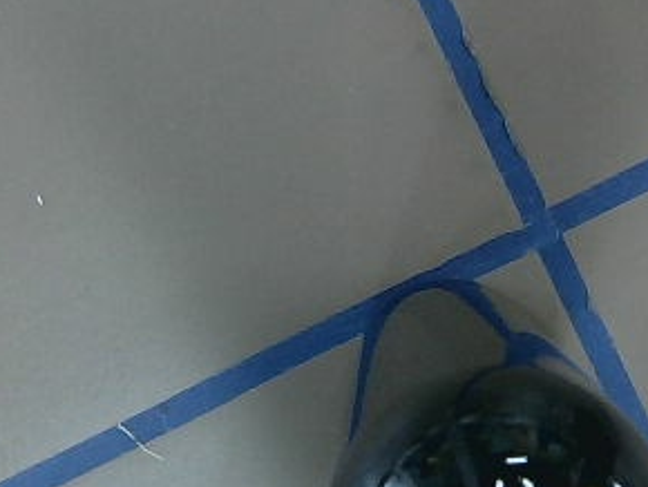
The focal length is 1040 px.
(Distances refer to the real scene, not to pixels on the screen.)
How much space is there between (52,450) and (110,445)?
19mm

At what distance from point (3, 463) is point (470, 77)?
7.99 inches

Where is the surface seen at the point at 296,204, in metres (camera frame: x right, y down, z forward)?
(-0.009, -0.013, 0.350)

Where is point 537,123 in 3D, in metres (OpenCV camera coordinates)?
(0.072, -0.040, 0.343)

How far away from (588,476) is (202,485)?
0.649 ft

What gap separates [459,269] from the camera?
0.349m

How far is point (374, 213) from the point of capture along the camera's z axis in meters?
0.349

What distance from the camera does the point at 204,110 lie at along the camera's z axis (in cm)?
34.8

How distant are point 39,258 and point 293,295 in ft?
0.279

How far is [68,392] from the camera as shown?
0.359 m

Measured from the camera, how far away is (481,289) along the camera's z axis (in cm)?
34.9

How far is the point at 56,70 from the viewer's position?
1.147ft

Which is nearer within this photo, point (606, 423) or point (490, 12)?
point (606, 423)

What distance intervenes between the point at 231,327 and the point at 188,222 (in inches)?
1.50

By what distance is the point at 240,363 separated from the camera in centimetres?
35.6

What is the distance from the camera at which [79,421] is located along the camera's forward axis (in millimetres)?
360

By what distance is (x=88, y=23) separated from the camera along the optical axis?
34.8cm

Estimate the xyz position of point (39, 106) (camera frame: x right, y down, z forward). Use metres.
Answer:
(-0.093, -0.046, 0.351)

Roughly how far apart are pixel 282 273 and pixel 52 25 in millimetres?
111
